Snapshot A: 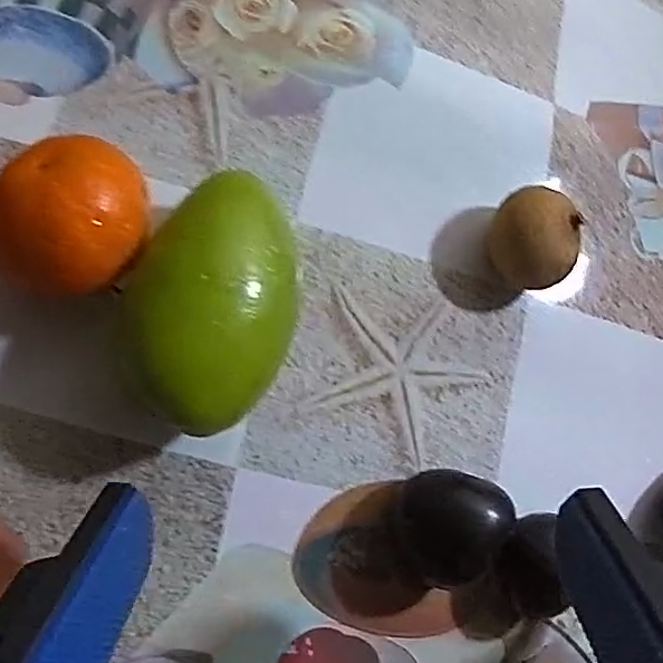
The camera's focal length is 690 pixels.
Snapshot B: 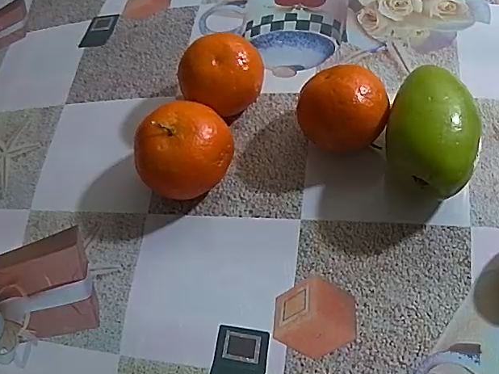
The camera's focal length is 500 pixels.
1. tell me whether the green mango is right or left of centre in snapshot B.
Right.
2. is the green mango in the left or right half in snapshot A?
Left.
